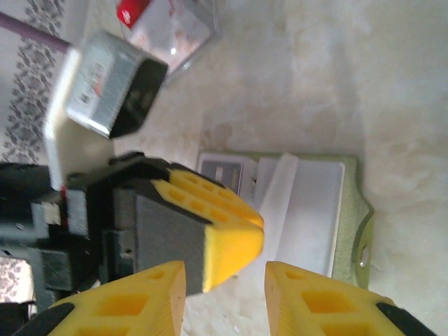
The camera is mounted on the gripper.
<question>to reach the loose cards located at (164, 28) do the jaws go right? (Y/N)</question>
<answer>N</answer>
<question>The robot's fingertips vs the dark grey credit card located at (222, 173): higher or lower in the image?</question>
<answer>In the image, the robot's fingertips appear lower than the dark grey credit card located at (222, 173).</answer>
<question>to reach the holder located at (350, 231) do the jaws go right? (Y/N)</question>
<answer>Y</answer>
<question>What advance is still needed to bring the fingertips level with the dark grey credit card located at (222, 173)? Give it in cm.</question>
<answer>Roughly 14.4 cm ahead of the tips.</answer>
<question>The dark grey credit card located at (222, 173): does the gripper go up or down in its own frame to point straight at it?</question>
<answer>It's down.</answer>
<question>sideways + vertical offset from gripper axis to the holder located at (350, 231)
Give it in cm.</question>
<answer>Move 7.8 cm to the right and 3.5 cm down.</answer>
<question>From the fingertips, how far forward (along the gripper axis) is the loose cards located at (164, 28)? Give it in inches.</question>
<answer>9.8 in from the fingertips.</answer>
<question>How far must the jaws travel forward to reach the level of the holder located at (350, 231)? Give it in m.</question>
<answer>Close to 0.067 m.</answer>
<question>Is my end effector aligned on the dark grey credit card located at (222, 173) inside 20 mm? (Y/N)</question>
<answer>N</answer>
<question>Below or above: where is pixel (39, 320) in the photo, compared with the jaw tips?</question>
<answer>In the photo, pixel (39, 320) is below the jaw tips.</answer>
